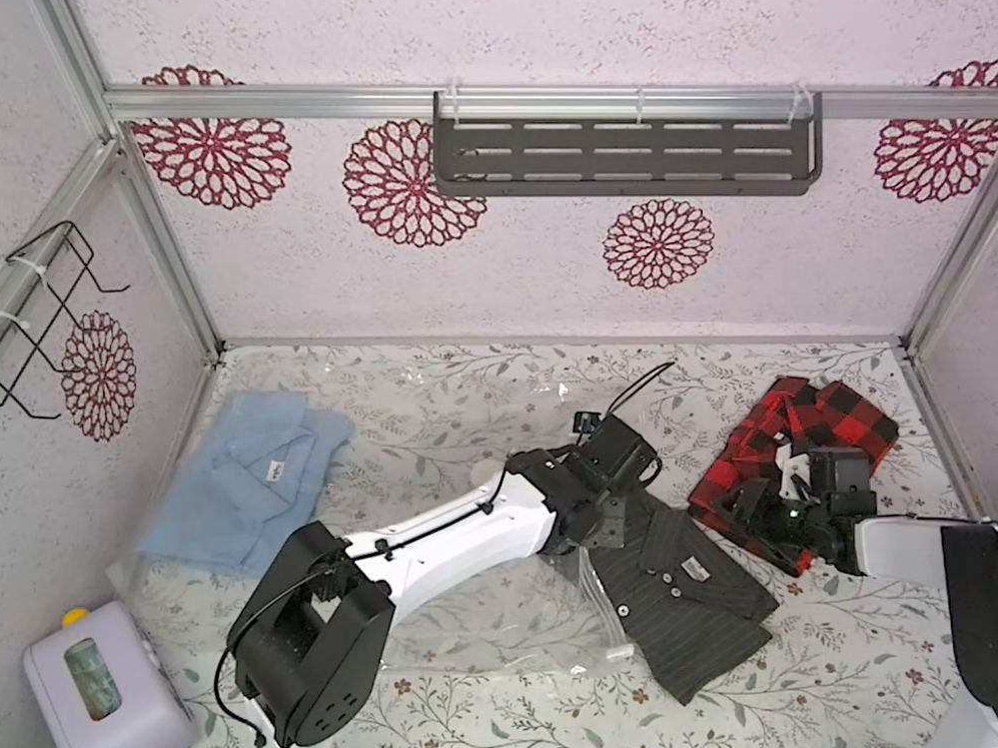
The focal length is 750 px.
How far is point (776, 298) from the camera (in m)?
1.23
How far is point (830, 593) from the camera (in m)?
0.96
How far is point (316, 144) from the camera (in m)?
1.01
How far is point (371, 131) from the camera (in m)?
0.99
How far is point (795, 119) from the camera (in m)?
0.94
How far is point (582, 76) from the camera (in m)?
0.94
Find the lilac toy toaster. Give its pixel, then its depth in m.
(112, 715), 0.765 m
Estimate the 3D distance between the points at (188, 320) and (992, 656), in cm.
115.3
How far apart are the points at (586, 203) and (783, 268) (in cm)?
33.9
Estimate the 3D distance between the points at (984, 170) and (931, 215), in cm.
8.7
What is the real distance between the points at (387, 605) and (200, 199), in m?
0.82
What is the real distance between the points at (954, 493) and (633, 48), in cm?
75.5
